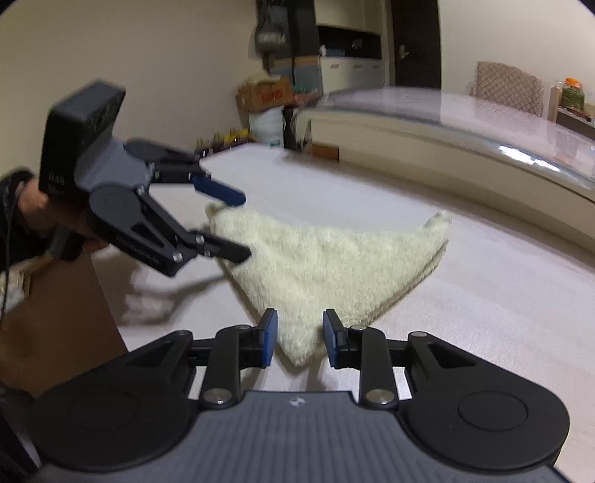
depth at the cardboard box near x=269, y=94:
1.995 meters
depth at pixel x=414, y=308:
0.190 meters
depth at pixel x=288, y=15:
1.930 meters
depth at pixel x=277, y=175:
0.416 meters
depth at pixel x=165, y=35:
1.374 meters
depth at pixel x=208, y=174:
0.245 meters
